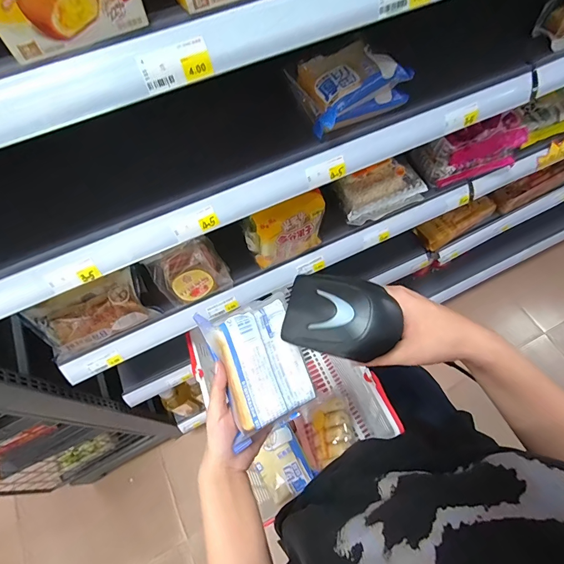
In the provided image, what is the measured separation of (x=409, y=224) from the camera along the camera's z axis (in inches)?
30.50

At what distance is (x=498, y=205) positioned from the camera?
102.6cm

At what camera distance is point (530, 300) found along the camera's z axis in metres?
1.638

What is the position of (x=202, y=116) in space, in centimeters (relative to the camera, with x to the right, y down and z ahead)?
(-11.3, -23.7, 52.2)

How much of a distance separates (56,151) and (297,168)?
1.046 feet

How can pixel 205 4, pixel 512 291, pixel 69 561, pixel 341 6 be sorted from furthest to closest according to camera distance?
1. pixel 512 291
2. pixel 69 561
3. pixel 341 6
4. pixel 205 4

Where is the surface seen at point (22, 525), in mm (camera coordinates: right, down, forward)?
(-855, 804, 1200)

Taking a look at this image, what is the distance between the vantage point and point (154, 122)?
507mm

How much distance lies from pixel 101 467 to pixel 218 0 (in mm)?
1386

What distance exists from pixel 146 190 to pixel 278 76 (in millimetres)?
246

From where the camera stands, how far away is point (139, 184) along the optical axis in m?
0.530

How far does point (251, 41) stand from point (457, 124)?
0.353m

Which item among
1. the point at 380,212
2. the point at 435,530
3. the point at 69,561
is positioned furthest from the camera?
the point at 69,561

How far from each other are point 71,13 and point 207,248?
40.5 centimetres

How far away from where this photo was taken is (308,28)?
363mm

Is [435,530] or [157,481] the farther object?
[157,481]

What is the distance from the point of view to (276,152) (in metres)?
0.551

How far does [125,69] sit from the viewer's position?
0.995ft

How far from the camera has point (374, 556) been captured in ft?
0.766

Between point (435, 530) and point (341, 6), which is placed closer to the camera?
point (435, 530)

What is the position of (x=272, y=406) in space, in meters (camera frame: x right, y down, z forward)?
(-0.009, 0.128, 0.374)

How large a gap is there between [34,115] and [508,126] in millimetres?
780

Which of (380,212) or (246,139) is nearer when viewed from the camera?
(246,139)
